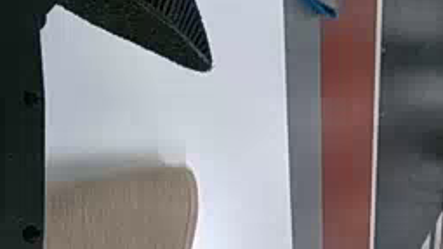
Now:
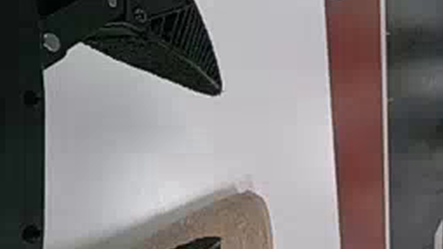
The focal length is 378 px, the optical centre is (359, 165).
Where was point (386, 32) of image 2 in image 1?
[381, 47]
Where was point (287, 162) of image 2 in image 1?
[235, 210]
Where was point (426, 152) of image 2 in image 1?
[416, 165]
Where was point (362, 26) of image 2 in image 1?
[356, 41]
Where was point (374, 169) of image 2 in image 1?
[361, 182]
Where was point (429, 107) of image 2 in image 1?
[422, 121]
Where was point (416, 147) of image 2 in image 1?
[407, 159]
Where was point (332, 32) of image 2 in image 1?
[326, 46]
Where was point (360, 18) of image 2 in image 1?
[355, 33]
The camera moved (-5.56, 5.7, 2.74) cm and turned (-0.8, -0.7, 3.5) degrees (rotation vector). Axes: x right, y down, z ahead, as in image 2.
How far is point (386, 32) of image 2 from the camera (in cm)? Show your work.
Match in image 1: (381, 47)
Lens distortion: small
With the camera's turn undone = (381, 47) rotated by (0.8, 0.7, -3.5) degrees = (378, 40)
Disparity in x = 378 - 386 = -8 px, too small to triangulate
Depth ≈ 302.3 cm
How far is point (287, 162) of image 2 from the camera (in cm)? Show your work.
Match in image 1: (235, 210)
Lens distortion: small
With the camera's turn undone = (235, 210) rotated by (0.8, 0.7, -3.5) degrees = (243, 212)
Disparity in y = 212 - 162 = 50 px
Pixels from centre = 212 - 165 = 47 px
Depth = (focal length · move down - pixels from centre · move ahead) / disparity = (378 · 5.7 - 47 · 2.74) / 50 = (2154.6 - 128.78) / 50 = 2025.82 / 50 = 40.5 cm
